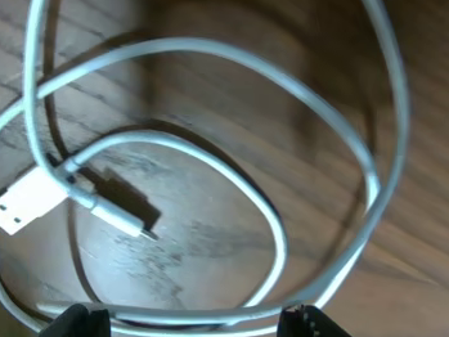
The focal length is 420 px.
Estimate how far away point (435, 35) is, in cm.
11.0
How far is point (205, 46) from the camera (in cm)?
11.0
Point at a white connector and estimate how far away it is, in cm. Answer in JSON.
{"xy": [35, 194], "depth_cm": 12.9}
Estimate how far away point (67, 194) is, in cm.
12.9
